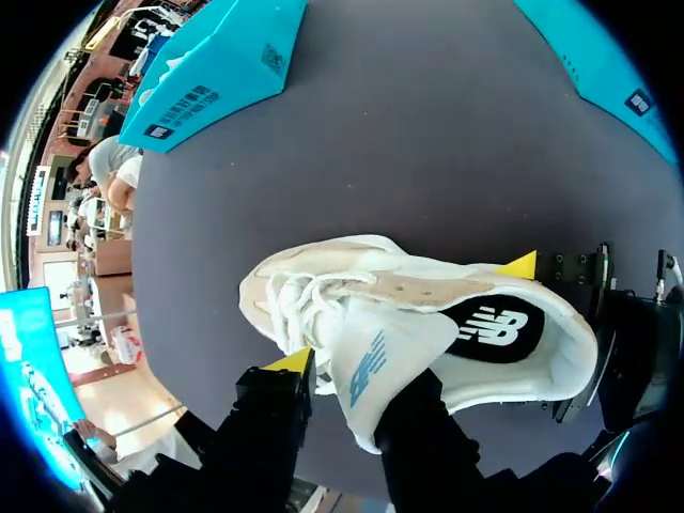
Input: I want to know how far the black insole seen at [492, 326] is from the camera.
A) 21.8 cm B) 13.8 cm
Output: B
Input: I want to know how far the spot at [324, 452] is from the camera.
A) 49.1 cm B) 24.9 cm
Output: B
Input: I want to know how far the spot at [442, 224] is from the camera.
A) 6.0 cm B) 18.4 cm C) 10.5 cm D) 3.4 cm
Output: B
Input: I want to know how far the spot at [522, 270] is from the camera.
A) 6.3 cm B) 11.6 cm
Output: B
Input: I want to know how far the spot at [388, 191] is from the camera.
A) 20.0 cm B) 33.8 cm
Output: A
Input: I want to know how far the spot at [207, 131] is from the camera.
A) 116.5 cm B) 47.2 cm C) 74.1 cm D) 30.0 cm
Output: D
